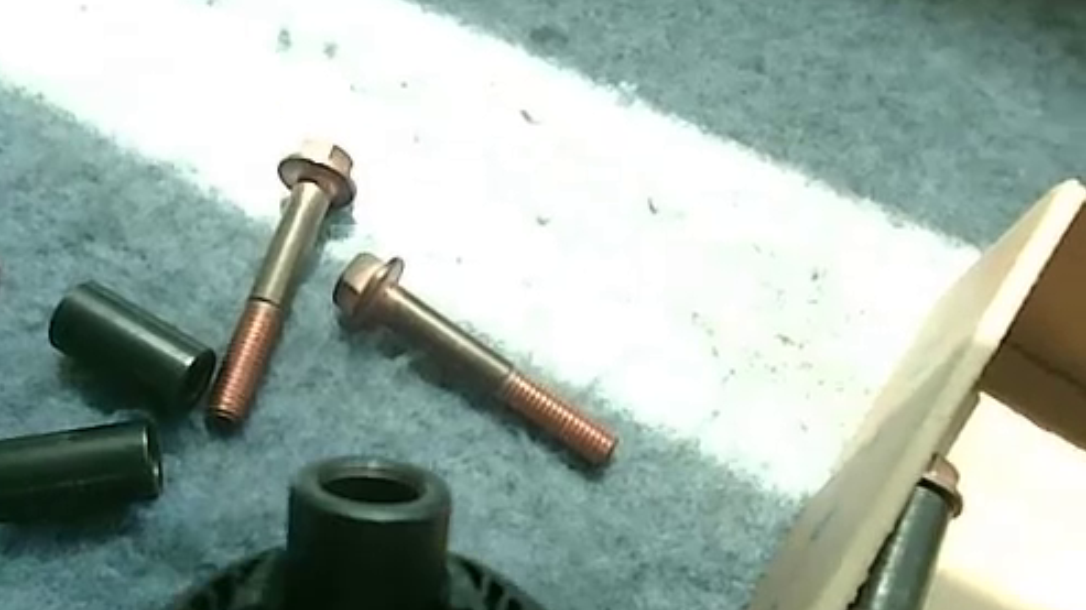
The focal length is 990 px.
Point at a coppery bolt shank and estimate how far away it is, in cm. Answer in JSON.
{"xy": [313, 172], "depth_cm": 24.4}
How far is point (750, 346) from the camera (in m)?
0.248
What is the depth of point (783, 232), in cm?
26.3
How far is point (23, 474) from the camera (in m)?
0.206
